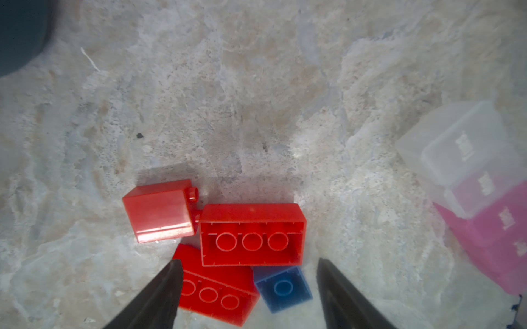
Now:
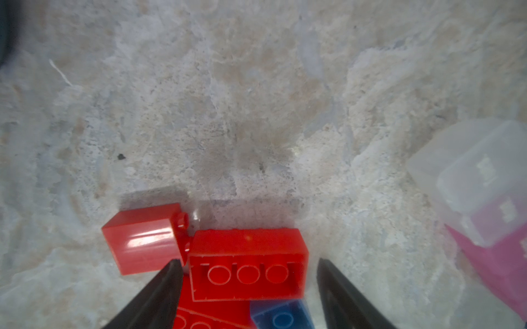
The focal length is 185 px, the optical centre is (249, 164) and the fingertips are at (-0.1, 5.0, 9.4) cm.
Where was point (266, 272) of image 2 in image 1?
[268, 240]
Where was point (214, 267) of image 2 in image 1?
[221, 234]
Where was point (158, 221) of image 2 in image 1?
[172, 192]
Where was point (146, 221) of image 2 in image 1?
[162, 192]
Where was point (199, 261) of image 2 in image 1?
[209, 229]
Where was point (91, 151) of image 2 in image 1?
[113, 130]
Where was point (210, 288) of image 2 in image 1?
[218, 254]
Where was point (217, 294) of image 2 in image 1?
[224, 259]
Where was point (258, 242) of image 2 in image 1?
[261, 212]
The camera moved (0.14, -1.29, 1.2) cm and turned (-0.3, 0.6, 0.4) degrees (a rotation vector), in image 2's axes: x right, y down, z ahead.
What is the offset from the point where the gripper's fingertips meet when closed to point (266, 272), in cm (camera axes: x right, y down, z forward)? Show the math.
Same point in image 1: (268, 240)
Lens distortion: small
Corrected for the turn = (268, 240) rotated by (0.3, -0.6, -0.4) degrees = (267, 239)
Parallax in y = 239 − 272 = -33 px
Pixels from centre = 239 − 164 = 75 px
Depth = (focal length × move down − pixels from centre × move ahead) ÷ parallax = (185 × (-1.29) − 75 × 1.2) ÷ (-33) = (-238.65 − 90) ÷ (-33) = -328.65 ÷ (-33) = 10.0 cm
Right of the camera ≈ 0.9 cm
Down from the camera ≈ 5.5 cm
Offset = (right, down, depth) − fingertips = (0.9, 5.5, 10.0) − (-0.1, 5.0, 9.4) = (1.0, 0.5, 0.6) cm
Would closing now pinch that exact spot? yes
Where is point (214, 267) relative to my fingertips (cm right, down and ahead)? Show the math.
Same point in image 1: (221, 234)
Lens distortion: small
Corrected for the turn = (221, 234) rotated by (0.3, -0.6, -0.4) degrees = (220, 233)
Parallax in y = 233 − 267 = -34 px
Pixels from centre = 233 − 164 = 69 px
Depth = (focal length × move down − pixels from centre × move ahead) ÷ parallax = (185 × (-1.29) − 69 × 1.2) ÷ (-34) = (-238.65 − 82.8) ÷ (-34) = -321.45 ÷ (-34) = 9.5 cm
Right of the camera ≈ -1.8 cm
Down from the camera ≈ 4.9 cm
Offset = (right, down, depth) − fingertips = (-1.8, 4.9, 9.5) − (-0.1, 5.0, 9.4) = (-1.7, -0.1, 0.1) cm
Would closing now pinch that exact spot? yes
